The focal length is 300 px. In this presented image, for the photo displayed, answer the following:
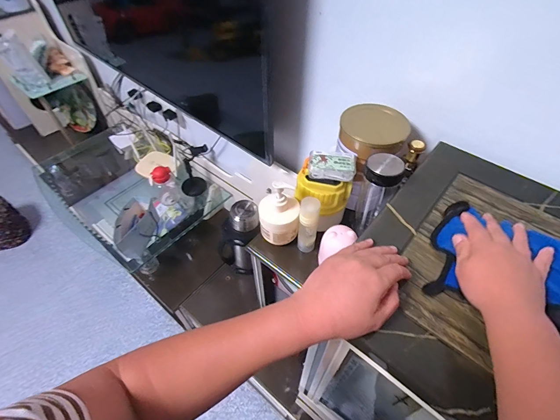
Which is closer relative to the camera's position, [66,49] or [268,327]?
[268,327]

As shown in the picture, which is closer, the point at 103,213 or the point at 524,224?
the point at 524,224

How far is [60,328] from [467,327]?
1729mm

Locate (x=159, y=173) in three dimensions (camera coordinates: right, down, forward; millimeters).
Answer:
(-475, -145, 1202)

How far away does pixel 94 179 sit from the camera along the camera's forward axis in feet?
6.396

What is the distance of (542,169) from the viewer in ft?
2.575

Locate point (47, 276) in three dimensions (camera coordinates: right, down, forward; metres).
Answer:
(-1.224, 0.348, 1.600)

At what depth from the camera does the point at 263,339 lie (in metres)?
0.334

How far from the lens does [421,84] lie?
717 millimetres

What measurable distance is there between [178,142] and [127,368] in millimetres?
1116

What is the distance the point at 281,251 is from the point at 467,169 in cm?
37.5

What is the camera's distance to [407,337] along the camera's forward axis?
35.9cm

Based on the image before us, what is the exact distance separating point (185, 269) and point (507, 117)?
1.380 meters

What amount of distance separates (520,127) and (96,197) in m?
1.794

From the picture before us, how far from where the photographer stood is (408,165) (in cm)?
59.8

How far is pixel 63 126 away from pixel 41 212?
1.822 ft

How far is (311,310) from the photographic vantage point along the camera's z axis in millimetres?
343

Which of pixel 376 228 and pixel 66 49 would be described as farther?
pixel 66 49

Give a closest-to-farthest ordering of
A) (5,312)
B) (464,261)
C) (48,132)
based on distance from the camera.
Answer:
(464,261)
(5,312)
(48,132)

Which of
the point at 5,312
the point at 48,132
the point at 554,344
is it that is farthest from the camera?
the point at 48,132

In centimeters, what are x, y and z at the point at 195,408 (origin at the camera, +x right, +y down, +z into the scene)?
(-9.4, 22.0, 33.7)

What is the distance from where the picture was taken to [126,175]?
164.6cm

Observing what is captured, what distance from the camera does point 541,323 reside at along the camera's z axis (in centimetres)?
30.2
